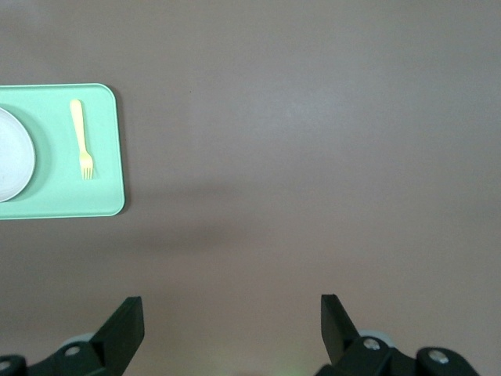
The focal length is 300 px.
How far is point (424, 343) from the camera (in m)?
0.694
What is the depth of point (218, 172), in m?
0.626
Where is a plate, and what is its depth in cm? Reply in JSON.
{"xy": [16, 144], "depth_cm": 60.4}
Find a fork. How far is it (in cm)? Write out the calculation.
Position in the image: (75, 105)
Edge pixels: (75, 100), (89, 178)
Span in the image = sqrt((89 - 75)**2 + (178 - 100)**2) = 79 px
Real span ~ 15.7 cm
Depth = focal length * real span / span in the image = 300 * 15.7 / 79 = 59.6 cm
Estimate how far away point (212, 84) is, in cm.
59.9
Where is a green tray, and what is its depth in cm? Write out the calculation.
Position in the image: (56, 192)
Edge pixels: (58, 85), (62, 216)
Span in the image = sqrt((62 - 58)**2 + (216 - 85)**2) = 131 px
Real span ~ 26.6 cm
Depth = focal length * real span / span in the image = 300 * 26.6 / 131 = 60.9 cm
